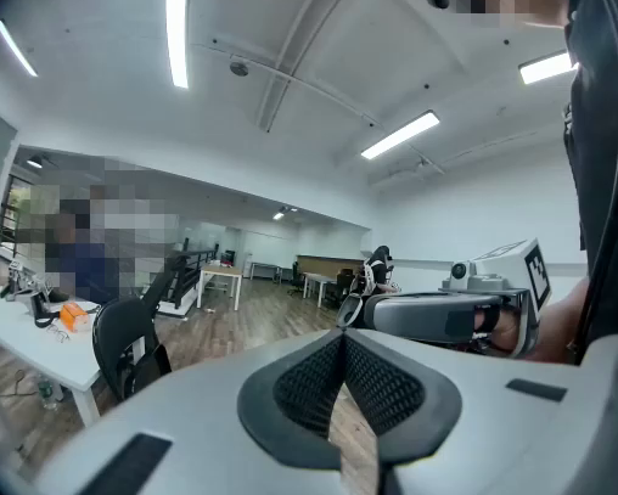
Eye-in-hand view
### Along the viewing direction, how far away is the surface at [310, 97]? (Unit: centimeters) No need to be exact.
223 cm.

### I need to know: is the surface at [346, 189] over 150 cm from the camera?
Yes.

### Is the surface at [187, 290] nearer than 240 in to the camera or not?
Yes.

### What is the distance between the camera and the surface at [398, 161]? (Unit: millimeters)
3022 mm.

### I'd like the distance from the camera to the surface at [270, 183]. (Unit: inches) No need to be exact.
126 in.

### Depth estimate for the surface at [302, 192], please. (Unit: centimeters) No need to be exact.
342 cm.

